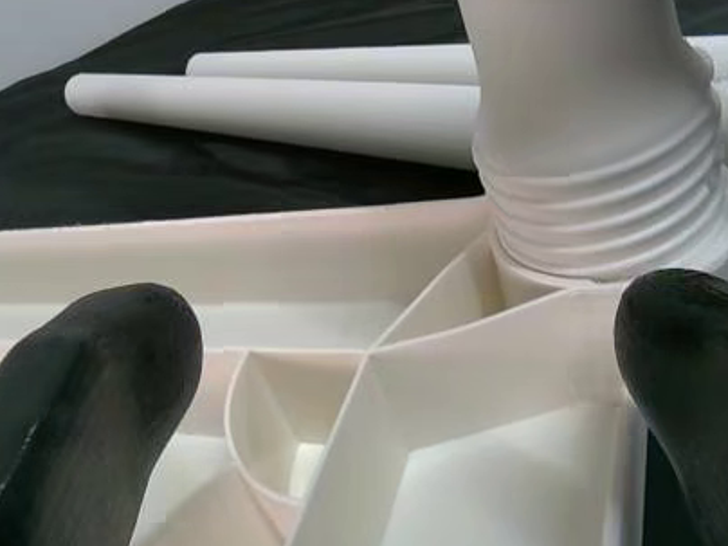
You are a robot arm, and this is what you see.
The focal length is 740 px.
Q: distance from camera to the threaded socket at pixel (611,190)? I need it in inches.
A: ~5 inches
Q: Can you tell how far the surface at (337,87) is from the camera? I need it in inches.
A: ~11 inches
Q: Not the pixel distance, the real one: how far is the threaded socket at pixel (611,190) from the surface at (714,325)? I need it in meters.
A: ~0.06 meters
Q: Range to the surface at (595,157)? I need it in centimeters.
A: ~14 centimeters
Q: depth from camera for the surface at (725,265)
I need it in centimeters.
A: ~15 centimeters
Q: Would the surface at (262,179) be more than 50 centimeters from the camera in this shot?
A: No
